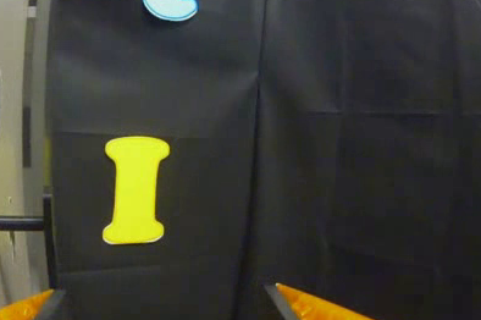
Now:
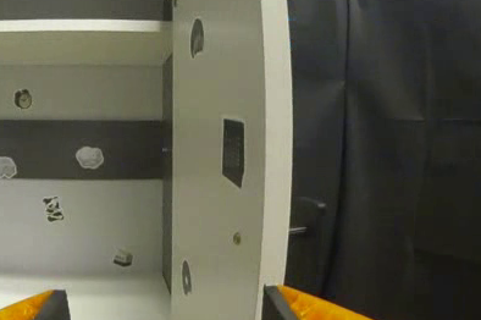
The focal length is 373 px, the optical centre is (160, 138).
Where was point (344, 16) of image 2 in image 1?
[261, 4]
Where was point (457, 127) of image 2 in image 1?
[378, 120]
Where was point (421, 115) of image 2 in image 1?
[337, 106]
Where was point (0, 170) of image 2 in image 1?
out of view
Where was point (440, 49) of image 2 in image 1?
[361, 37]
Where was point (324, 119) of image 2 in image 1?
[230, 109]
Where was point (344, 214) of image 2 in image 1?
[254, 210]
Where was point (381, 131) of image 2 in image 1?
[293, 123]
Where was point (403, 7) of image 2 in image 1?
out of view
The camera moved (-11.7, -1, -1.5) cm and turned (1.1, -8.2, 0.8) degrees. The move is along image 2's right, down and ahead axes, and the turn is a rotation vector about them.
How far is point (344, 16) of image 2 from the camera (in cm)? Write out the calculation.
Same point in image 1: (261, 4)
Lens distortion: too large to triangulate
Depth by eye ≈ 84.1 cm
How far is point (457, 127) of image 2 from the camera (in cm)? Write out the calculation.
Same point in image 1: (378, 120)
Lens distortion: too large to triangulate
Depth by eye ≈ 58.7 cm
